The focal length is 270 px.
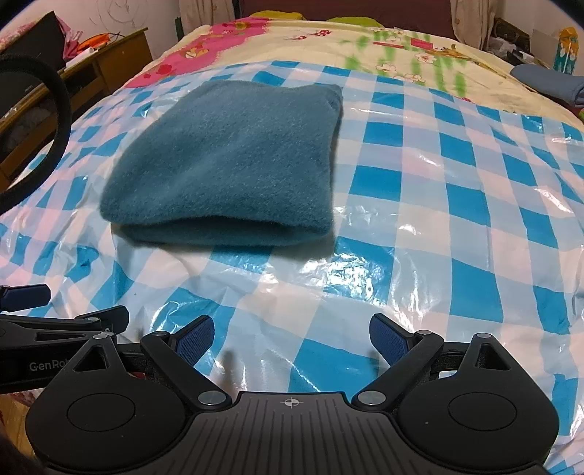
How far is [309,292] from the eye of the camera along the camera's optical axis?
0.225 meters

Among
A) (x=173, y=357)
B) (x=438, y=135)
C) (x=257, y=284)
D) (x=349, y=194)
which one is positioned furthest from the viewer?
(x=438, y=135)

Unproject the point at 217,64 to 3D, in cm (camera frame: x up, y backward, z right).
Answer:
(48.5, -55.8, -19.6)

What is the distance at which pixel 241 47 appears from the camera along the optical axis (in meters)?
0.645

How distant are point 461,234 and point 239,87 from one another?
0.322 metres

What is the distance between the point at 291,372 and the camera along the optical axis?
16.1cm

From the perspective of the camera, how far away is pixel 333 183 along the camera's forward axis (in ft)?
0.945

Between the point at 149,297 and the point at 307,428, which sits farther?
the point at 149,297

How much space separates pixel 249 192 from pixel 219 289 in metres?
0.081

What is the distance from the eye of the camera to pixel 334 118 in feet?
1.033

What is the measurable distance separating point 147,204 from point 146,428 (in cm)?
21.9

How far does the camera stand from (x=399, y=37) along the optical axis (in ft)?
2.221

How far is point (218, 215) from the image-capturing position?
0.712 feet

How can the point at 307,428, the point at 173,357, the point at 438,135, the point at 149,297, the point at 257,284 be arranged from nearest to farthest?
the point at 307,428, the point at 173,357, the point at 149,297, the point at 257,284, the point at 438,135

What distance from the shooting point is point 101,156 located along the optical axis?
1.121 ft

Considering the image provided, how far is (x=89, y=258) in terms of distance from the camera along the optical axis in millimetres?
250

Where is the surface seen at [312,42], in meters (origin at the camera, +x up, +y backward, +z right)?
(0.623, -0.626, 0.056)

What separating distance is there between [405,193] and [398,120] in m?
0.162

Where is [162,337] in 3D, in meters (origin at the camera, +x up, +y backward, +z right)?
(-0.031, -0.089, -0.048)

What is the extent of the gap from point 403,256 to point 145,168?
0.852ft

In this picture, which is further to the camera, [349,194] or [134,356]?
[349,194]

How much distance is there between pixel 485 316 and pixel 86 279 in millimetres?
390
